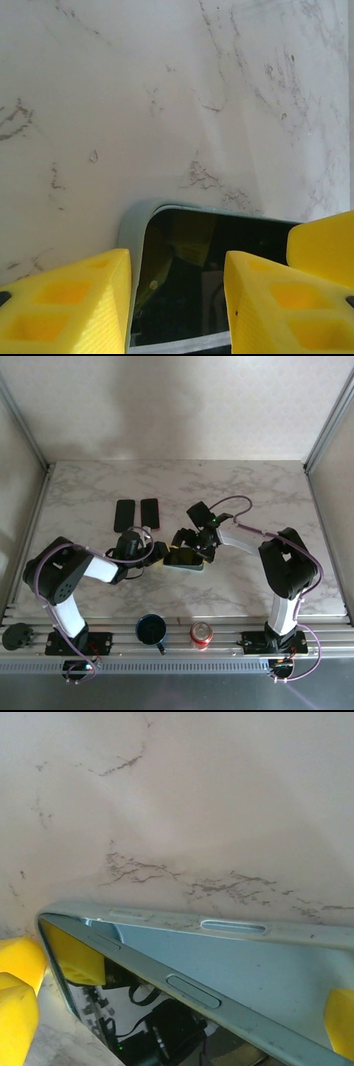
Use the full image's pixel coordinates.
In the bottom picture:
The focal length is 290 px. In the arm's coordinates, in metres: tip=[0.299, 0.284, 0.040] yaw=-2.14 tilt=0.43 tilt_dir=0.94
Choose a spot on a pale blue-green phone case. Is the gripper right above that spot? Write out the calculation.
Pale blue-green phone case: at (239, 927)
Where the gripper would land: (210, 956)
Error right in the picture: about 0.010 m
Error up in the picture: about 0.017 m
Picture right, in the arm's axes = (cos(yaw), sin(yaw)) = (cos(-2.14), sin(-2.14)) = (-0.539, -0.842)
Picture up, in the arm's axes = (-sin(yaw), cos(yaw)) = (0.842, -0.539)
Move = error right * picture right + error up * picture up = 0.010 * (-0.539, -0.842) + 0.017 * (0.842, -0.539) = (0.009, -0.018) m
Target = tip + move = (0.299, 0.284) + (0.009, -0.018) = (0.308, 0.266) m
Distance to move = sqrt(0.009^2 + (-0.018)^2) = 0.02012 m
Lined up (within 0.02 m)? 0.02012 >= 0.02, so no
